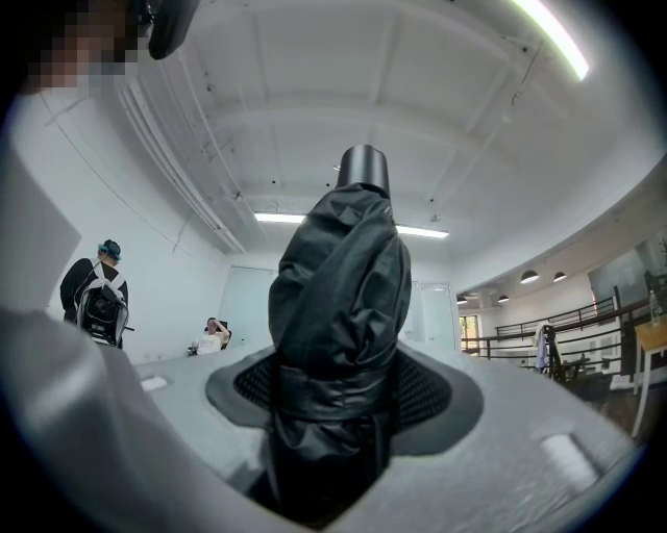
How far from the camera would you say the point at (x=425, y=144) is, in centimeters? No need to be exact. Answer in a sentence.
The distance from the camera to the point at (x=425, y=144) is 198 centimeters.
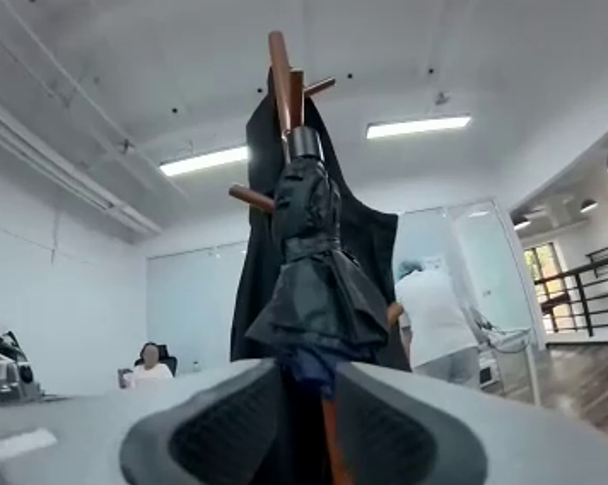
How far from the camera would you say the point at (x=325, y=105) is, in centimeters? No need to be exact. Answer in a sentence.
The distance from the camera to the point at (x=325, y=105) is 322 centimeters.
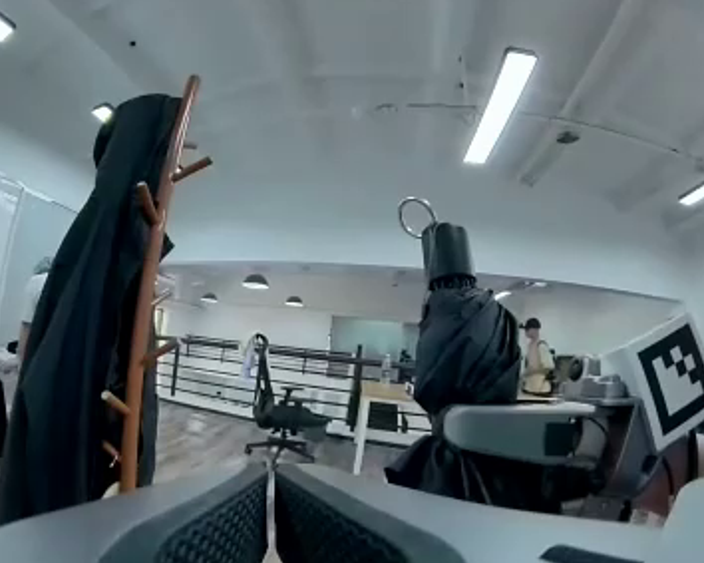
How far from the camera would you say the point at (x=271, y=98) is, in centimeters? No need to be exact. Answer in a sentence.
The distance from the camera to the point at (x=271, y=98) is 325 centimeters.
